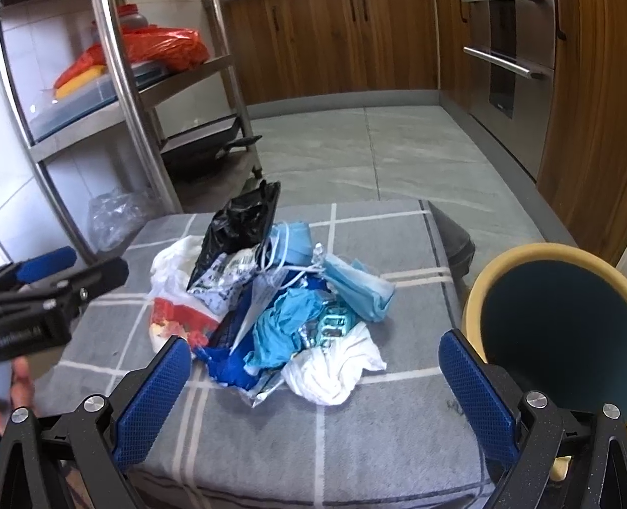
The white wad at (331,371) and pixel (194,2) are 177.4 cm apart.
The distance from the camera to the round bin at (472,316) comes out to 25.6 cm.
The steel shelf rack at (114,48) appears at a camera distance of 33.2 cm.
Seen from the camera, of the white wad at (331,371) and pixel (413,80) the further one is pixel (413,80).
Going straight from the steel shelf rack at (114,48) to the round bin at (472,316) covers 60.4 cm.
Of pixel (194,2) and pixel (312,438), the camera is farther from pixel (194,2).
